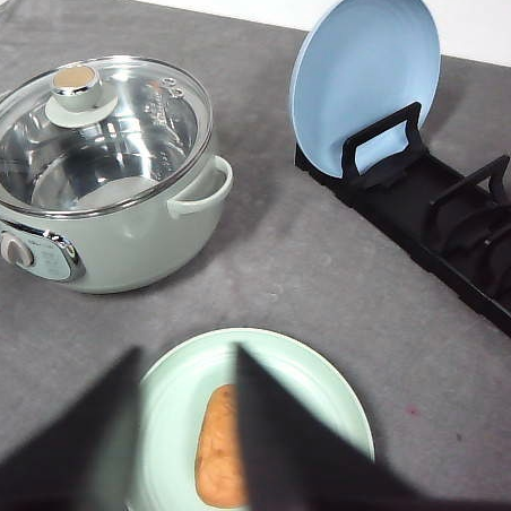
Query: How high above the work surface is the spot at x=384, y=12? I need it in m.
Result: 0.158 m
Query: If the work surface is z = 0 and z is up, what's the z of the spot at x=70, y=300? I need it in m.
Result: 0.000 m
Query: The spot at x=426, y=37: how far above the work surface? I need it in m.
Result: 0.122 m
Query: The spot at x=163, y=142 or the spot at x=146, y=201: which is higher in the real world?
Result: the spot at x=146, y=201
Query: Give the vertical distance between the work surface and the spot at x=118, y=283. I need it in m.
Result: 0.043 m
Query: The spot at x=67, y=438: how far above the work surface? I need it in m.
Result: 0.329 m
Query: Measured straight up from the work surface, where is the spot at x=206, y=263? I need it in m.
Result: 0.000 m
